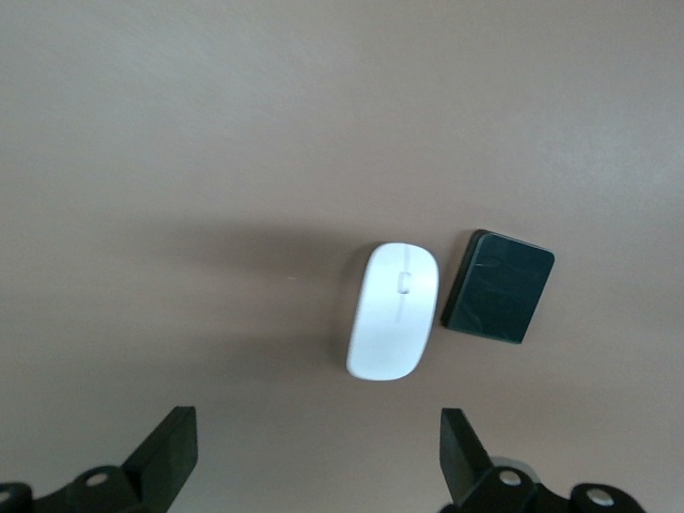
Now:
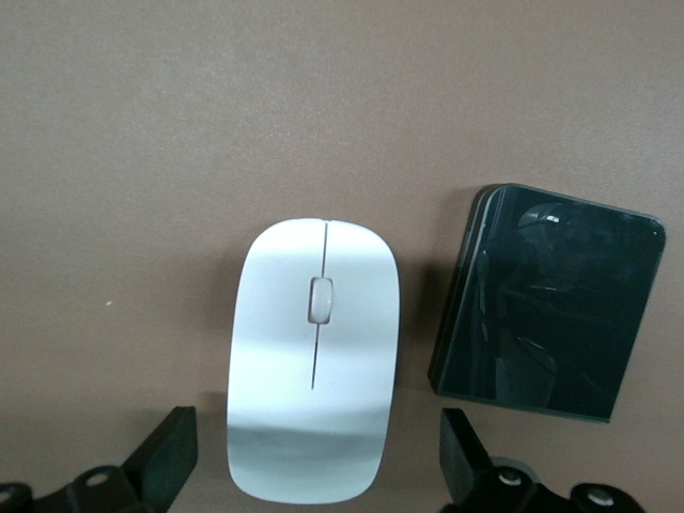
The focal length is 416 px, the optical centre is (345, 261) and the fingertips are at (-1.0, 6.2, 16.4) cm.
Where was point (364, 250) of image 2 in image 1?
[423, 260]
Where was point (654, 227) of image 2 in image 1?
[549, 255]
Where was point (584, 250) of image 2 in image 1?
[518, 264]
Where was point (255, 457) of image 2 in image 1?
[363, 354]
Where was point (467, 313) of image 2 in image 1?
[465, 291]
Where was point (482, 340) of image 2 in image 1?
[469, 304]
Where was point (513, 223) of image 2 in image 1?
[490, 251]
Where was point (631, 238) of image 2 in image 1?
[539, 260]
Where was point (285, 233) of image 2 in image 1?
[388, 249]
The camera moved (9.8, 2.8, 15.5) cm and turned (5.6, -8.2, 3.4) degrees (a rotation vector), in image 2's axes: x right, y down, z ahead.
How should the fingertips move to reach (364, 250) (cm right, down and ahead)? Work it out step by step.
Same point in image 1: (423, 260)
Lens distortion: small
With the camera's turn undone = (423, 260) rotated by (-5.6, 8.2, -3.4) degrees = (488, 295)
Parallax in x = 488 - 364 = 124 px
Pixels from centre = 488 - 345 = 143 px
Depth = (focal length · move right - pixels from centre · move ahead) / parallax = (416 · 9.8 - 143 · 15.5) / 124 = (4076.8 - 2216.5) / 124 = 1860.3 / 124 = 15.0 cm
Right of the camera = (x - centre x) · depth / focal length = (364 - 345) · 15.0 / 416 = 0.7 cm
Down from the camera = (y - centre y) · depth / focal length = (250 - 261) · 15.0 / 416 = -0.4 cm
From the fingertips = (right, down, depth) - fingertips = (0.7, -0.4, 15.0) - (-1.0, 6.2, 16.4) = (1.7, -6.6, -1.4) cm
If I closed now, would that point be between the fingertips? no
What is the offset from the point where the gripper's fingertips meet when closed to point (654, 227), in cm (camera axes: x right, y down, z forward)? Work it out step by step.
Same point in image 1: (549, 255)
Lens distortion: small
With the camera's turn undone = (549, 255) rotated by (-5.6, 8.2, -3.4) degrees = (630, 282)
Parallax in y = 282 - 227 = 55 px
Pixels from centre = 282 - 261 = 21 px
Depth = (focal length · move down - pixels from centre · move ahead) / parallax = (416 · 2.8 - 21 · 15.5) / 55 = (1164.8 - 325.5) / 55 = 839.3 / 55 = 15.3 cm
Right of the camera ≈ 11.6 cm
Down from the camera ≈ -1.3 cm
From the fingertips = (right, down, depth) - fingertips = (11.6, -1.3, 15.3) - (-1.0, 6.2, 16.4) = (12.6, -7.5, -1.1) cm
If I closed now, would that point be between the fingertips? no
